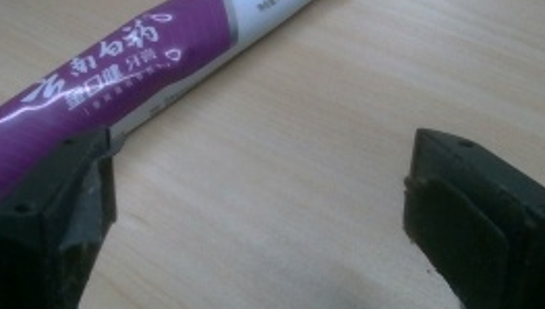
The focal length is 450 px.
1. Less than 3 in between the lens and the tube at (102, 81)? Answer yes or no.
no
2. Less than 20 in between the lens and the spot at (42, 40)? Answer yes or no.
yes
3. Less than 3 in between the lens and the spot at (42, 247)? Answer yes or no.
yes
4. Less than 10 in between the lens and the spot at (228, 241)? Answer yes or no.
yes
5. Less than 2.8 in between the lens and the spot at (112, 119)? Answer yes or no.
no
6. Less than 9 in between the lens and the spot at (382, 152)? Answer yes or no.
yes
